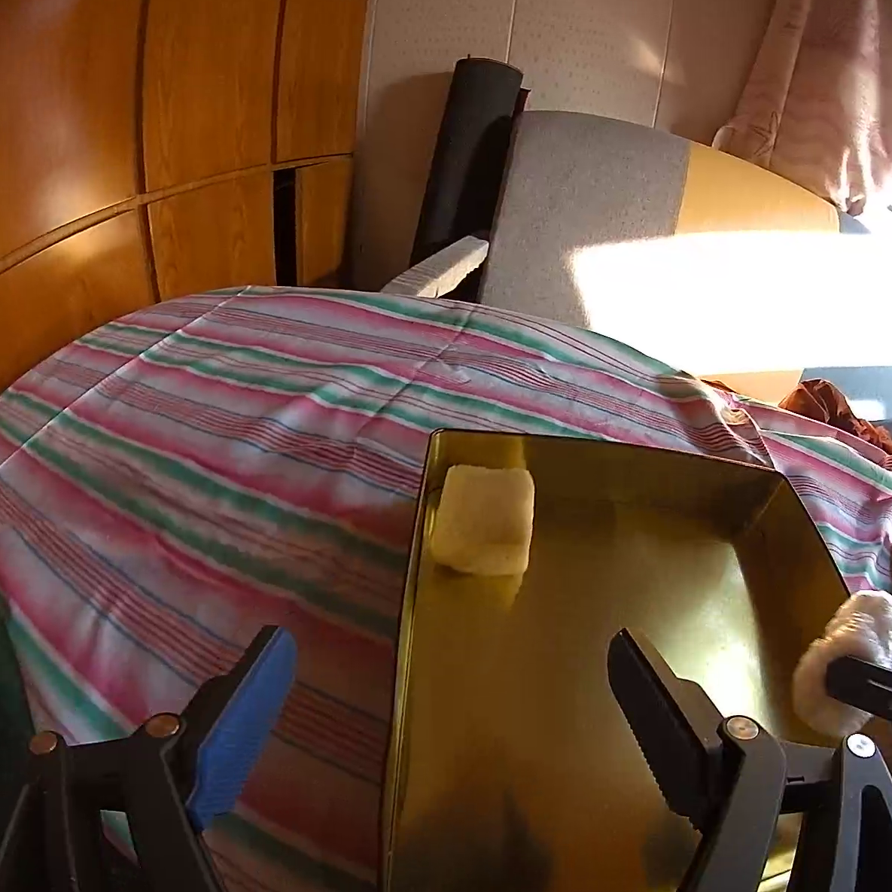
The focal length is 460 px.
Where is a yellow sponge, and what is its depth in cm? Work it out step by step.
Location: (484, 515)
Opposite edges: (477, 574), (487, 468)
Span in the image = √((487 - 477)² + (574 - 468)²) = 106 px
Physical span ≈ 6.6 cm
Distance from the camera = focal length · physical span / span in the image = 460 · 6.6 / 106 = 28.6 cm
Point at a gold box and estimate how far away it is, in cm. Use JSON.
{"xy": [530, 831], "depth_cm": 17.0}
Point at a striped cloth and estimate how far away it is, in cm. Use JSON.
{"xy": [208, 470], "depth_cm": 31.7}
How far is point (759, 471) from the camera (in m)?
0.292
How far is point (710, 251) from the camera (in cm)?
74.2
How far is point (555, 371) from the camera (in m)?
0.452
